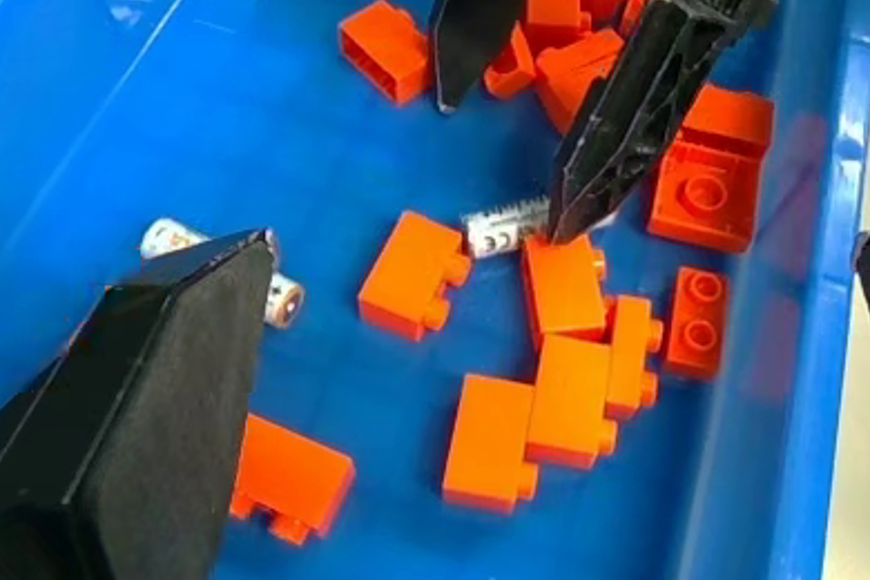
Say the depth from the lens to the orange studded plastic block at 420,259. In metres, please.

0.235 m

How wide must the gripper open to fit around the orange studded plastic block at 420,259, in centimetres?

1.9 cm

